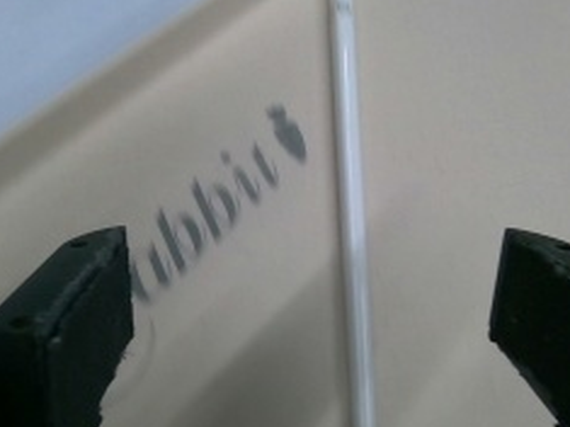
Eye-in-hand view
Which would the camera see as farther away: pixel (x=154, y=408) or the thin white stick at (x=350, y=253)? The thin white stick at (x=350, y=253).
